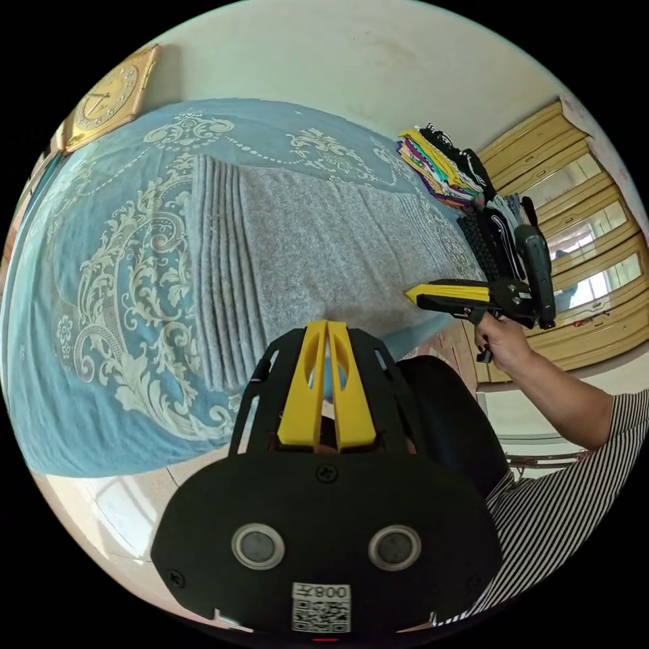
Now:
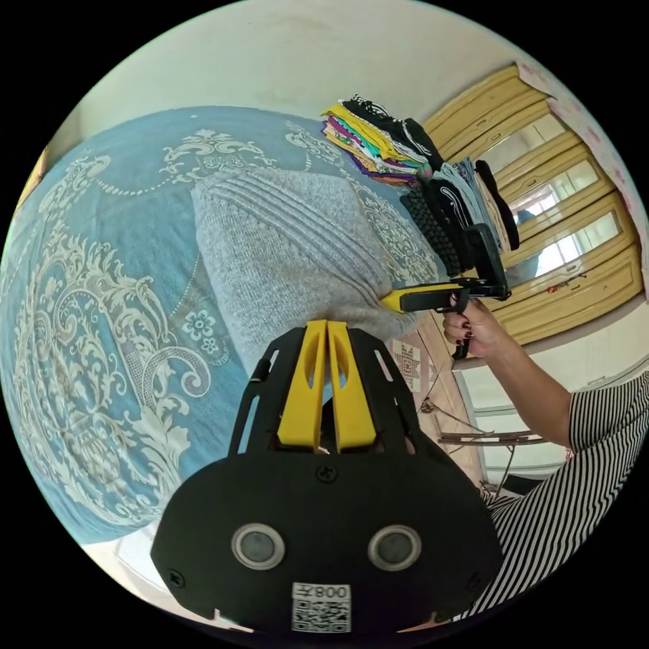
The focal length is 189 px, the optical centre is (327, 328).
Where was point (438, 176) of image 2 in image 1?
[491, 206]
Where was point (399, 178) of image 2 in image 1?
[458, 202]
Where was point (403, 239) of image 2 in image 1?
[459, 253]
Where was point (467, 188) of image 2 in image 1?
[513, 219]
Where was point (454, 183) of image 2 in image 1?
[503, 213]
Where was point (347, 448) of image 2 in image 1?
on the gripper
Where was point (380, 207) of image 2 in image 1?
[443, 224]
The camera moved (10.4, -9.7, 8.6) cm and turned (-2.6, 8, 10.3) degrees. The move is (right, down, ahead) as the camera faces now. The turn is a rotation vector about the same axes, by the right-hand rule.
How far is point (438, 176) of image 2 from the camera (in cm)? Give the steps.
In image 1: (491, 206)
Lens distortion: too large to triangulate
Depth by eye ~ 45.3 cm
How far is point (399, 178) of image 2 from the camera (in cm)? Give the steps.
In image 1: (458, 202)
Lens distortion: too large to triangulate
Depth by eye ~ 57.1 cm
